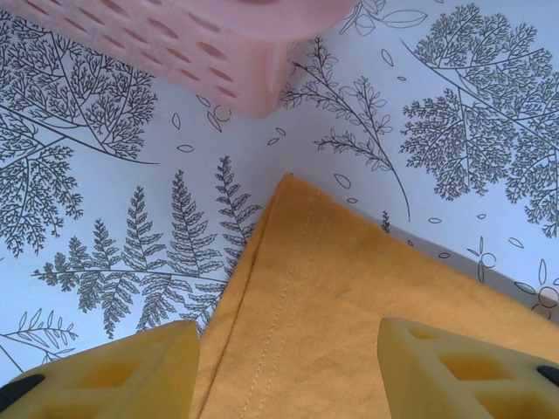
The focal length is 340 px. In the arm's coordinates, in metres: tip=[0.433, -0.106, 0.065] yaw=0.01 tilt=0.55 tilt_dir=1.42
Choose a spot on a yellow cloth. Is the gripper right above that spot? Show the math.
Yellow cloth: pixel (288, 349)
Spot straight below the gripper: (277, 304)
Offset right in the picture ~ 0.005 m
Offset up in the picture ~ -0.019 m
Picture right, in the arm's axes = (cos(yaw), sin(yaw)) = (cos(0.01), sin(0.01)) = (1.000, 0.010)
Picture up, in the arm's axes = (-sin(yaw), cos(yaw)) = (-0.010, 1.000)
Move = offset right * picture right + offset up * picture up = 0.005 * (1.000, 0.010) + (-0.019) * (-0.010, 1.000) = (0.005, -0.019) m
Target = tip + move = (0.433, -0.106) + (0.005, -0.019) = (0.438, -0.125) m
Length of the move = sqrt(0.005**2 + (-0.019)**2) = 0.01965 m
Lined up (within 0.02 m)? 0.01965 < 0.02, so yes
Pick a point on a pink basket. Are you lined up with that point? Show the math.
Pink basket: pixel (228, 50)
Spot straight below the gripper: (277, 304)
Offset right in the picture ~ -0.015 m
Offset up in the picture ~ 0.073 m
Picture right, in the arm's axes = (cos(yaw), sin(yaw)) = (cos(0.01), sin(0.01)) = (1.000, 0.010)
Picture up, in the arm's axes = (-sin(yaw), cos(yaw)) = (-0.010, 1.000)
Move = offset right * picture right + offset up * picture up = -0.015 * (1.000, 0.010) + 0.073 * (-0.010, 1.000) = (-0.016, 0.073) m
Target = tip + move = (0.433, -0.106) + (-0.016, 0.073) = (0.417, -0.033) m
Length of the move = sqrt((-0.016)**2 + 0.073**2) = 0.075 m
Lined up (within 0.02 m)? 0.075 >= 0.02, so no
